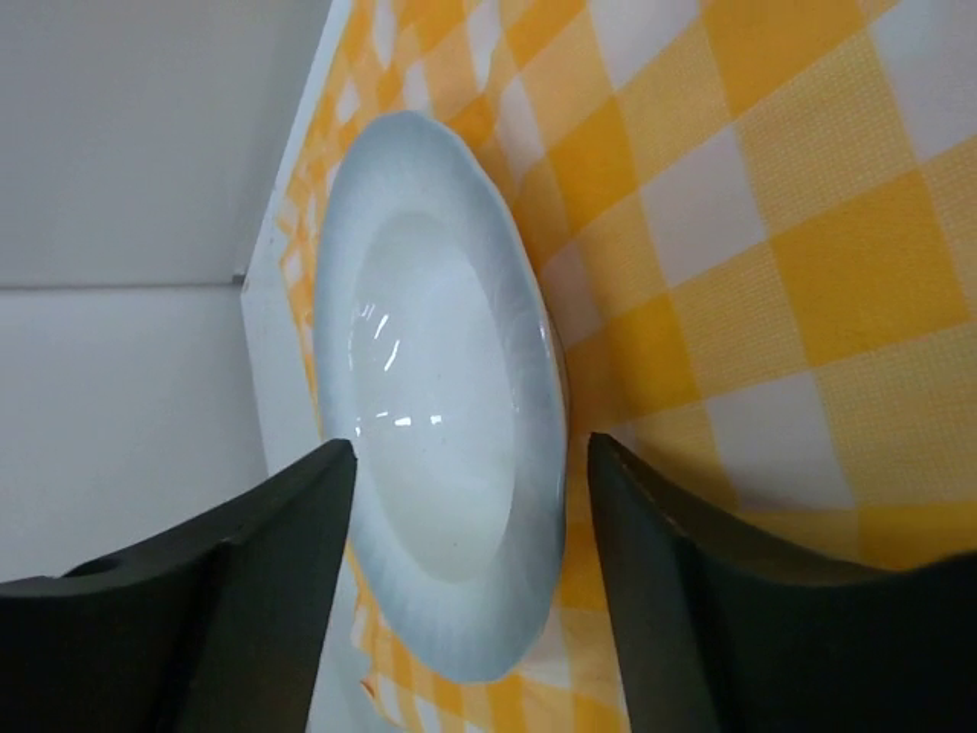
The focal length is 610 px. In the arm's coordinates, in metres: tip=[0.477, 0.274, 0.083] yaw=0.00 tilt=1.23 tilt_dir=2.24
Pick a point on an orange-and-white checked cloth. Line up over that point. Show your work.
Orange-and-white checked cloth: at (738, 179)
Where the gripper would land: (581, 436)
Gap right in the image ≈ 0.052 m
Gap up in the image ≈ 0.058 m
Image right, in the arm's axes = (cos(yaw), sin(yaw)) = (cos(0.00), sin(0.00)) = (1.000, 0.000)
Image up, in the arm's axes = (-sin(yaw), cos(yaw)) = (0.000, 1.000)
Move = gap right * image right + gap up * image up = 0.052 * (1.000, 0.000) + 0.058 * (0.000, 1.000) = (0.052, 0.058) m
Target = tip + move = (0.477, 0.274) + (0.052, 0.058) = (0.529, 0.332) m
Length of the move = sqrt(0.052^2 + 0.058^2) = 0.078 m
Lined up before the move (within 0.02 m)? 0.078 >= 0.02, so no
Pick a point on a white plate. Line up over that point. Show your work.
White plate: at (438, 373)
Where the gripper would land: (581, 436)
Gap right in the image ≈ -0.079 m
Gap up in the image ≈ 0.015 m
Image right, in the arm's axes = (cos(yaw), sin(yaw)) = (cos(0.00), sin(0.00)) = (1.000, 0.000)
Image up, in the arm's axes = (-sin(yaw), cos(yaw)) = (0.000, 1.000)
Move = gap right * image right + gap up * image up = -0.079 * (1.000, 0.000) + 0.015 * (0.000, 1.000) = (-0.079, 0.015) m
Target = tip + move = (0.477, 0.274) + (-0.079, 0.015) = (0.398, 0.289) m
Length of the move = sqrt((-0.079)^2 + 0.015^2) = 0.080 m
Lined up before the move (within 0.02 m)? 0.080 >= 0.02, so no
